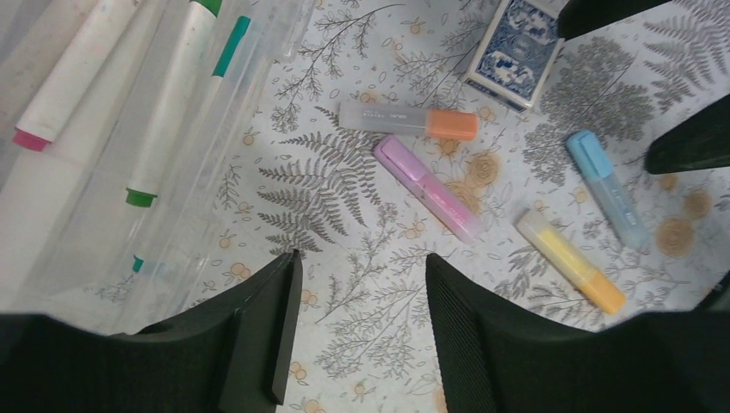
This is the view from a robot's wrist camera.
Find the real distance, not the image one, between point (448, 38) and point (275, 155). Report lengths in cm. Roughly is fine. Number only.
19

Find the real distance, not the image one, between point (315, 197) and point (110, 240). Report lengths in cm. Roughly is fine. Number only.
17

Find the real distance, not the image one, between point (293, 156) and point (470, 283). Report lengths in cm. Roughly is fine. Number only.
24

